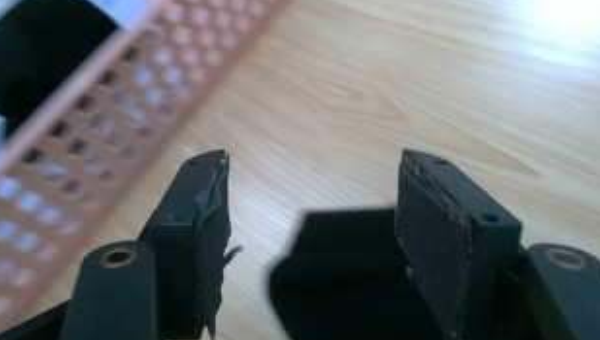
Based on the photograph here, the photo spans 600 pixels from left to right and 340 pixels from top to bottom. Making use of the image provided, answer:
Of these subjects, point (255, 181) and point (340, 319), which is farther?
point (255, 181)

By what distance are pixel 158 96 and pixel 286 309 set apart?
0.408ft

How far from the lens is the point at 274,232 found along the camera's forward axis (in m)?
0.216

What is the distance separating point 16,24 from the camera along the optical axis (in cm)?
21.1

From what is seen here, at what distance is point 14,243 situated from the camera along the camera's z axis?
177 millimetres

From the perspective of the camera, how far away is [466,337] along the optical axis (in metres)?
0.078

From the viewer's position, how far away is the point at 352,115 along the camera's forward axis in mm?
244

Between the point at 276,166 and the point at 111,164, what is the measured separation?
0.282 feet

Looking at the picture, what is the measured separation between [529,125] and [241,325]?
182mm

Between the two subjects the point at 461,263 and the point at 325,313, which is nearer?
the point at 461,263

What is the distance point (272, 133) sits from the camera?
0.797 feet

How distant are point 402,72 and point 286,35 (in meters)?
0.079

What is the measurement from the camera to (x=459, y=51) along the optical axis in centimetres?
25.9

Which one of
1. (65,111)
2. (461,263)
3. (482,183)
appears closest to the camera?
(461,263)

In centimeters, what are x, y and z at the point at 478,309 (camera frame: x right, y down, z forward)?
(3.1, 2.5, 7.6)

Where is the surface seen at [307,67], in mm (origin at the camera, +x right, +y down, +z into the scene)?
(4, -64, 262)

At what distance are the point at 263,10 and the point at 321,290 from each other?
0.176m

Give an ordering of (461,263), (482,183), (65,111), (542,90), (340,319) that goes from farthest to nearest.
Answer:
(542,90) > (482,183) > (340,319) > (65,111) > (461,263)

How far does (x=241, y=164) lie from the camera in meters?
0.235

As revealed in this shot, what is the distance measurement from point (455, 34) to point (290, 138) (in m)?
0.125

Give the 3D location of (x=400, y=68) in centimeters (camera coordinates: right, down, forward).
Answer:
(6.0, -6.1, 25.6)

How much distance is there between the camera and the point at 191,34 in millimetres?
214

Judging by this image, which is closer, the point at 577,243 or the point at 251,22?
the point at 577,243
